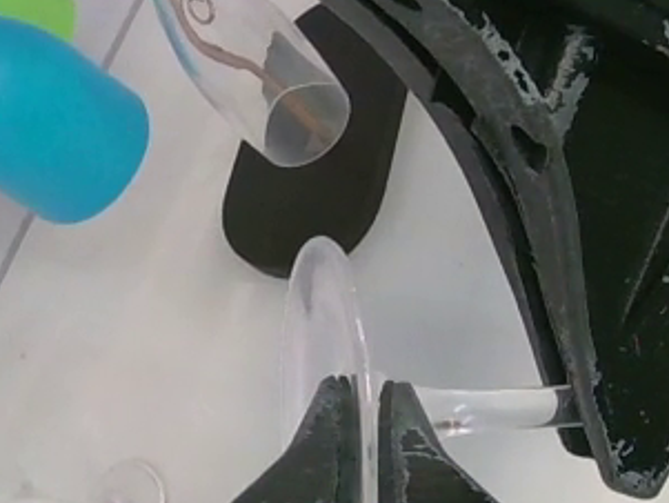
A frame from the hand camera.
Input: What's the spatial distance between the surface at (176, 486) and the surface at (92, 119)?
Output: 25.5 centimetres
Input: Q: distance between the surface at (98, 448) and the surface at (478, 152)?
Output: 50.4 centimetres
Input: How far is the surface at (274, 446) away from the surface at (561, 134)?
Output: 41.9 centimetres
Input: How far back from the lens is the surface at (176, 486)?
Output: 55.4 centimetres
